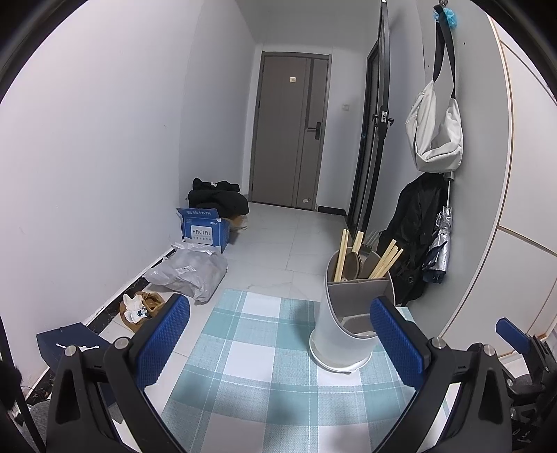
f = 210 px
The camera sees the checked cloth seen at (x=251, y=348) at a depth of 330mm.
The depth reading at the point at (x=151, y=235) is 1048mm.
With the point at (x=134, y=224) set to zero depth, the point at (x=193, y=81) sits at 168mm.
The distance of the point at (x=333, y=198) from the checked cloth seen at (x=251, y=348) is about 2462mm.
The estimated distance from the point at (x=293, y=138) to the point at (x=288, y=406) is 2577mm.
